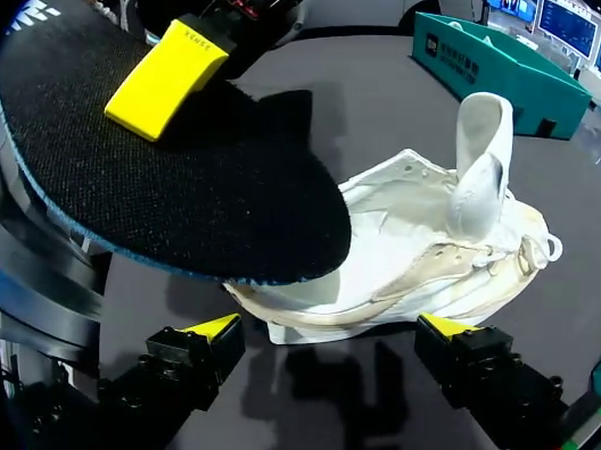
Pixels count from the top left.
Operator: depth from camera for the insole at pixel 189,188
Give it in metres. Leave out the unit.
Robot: 0.062
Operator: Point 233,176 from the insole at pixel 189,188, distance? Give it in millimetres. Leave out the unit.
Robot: 17
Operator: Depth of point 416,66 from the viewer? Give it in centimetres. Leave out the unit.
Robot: 44.2
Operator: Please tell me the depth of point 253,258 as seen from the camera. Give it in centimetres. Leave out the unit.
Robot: 6.7
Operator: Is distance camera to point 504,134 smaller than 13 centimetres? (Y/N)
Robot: Y
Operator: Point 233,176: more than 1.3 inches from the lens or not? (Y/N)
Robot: Y
